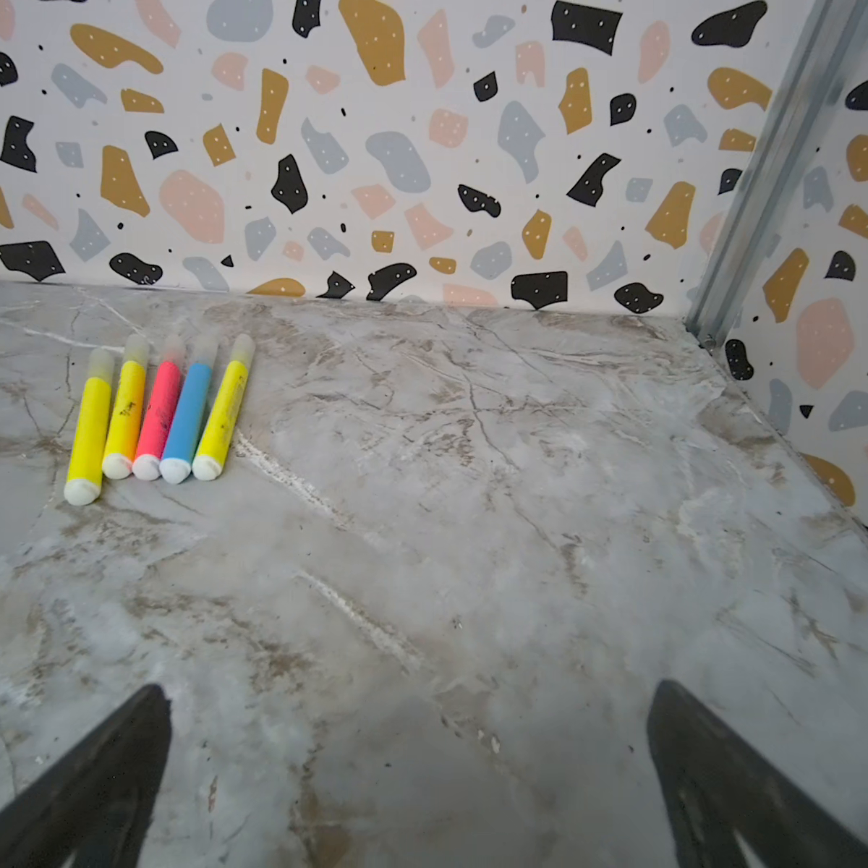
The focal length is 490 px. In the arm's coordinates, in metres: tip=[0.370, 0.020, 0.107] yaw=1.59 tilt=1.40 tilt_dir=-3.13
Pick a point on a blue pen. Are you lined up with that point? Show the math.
Blue pen: pixel (183, 438)
Where the gripper would land if lowered straight down: (389, 867)
Error right in the picture ≈ -0.121 m
Error up in the picture ≈ 0.172 m
Picture right, in the arm's axes = (cos(yaw), sin(yaw)) = (cos(1.59), sin(1.59)) = (-0.019, 1.000)
Picture up, in the arm's axes = (-sin(yaw), cos(yaw)) = (-1.000, -0.019)
Move = error right × picture right + error up × picture up = -0.121 × (-0.019, 1.000) + 0.172 × (-1.000, -0.019) = (-0.170, -0.124) m
Target = tip + move = (0.370, 0.020) + (-0.170, -0.124) = (0.200, -0.104) m
Length of the move = √((-0.170)² + (-0.124)²) = 0.210 m
Lined up (within 0.02 m)? 0.210 ≥ 0.02, so no
